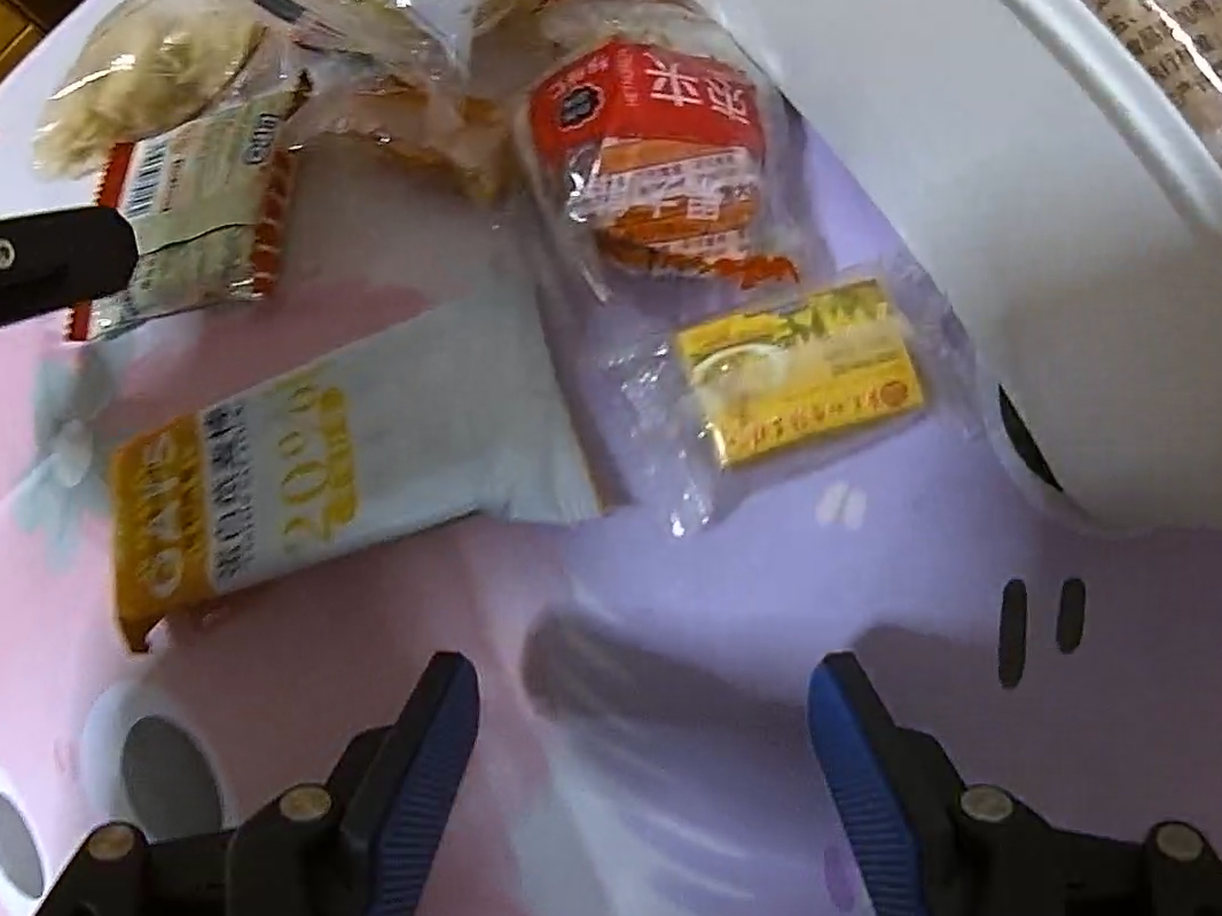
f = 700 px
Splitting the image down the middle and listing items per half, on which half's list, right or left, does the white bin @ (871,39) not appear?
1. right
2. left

2

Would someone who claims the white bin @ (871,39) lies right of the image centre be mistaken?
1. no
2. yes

1

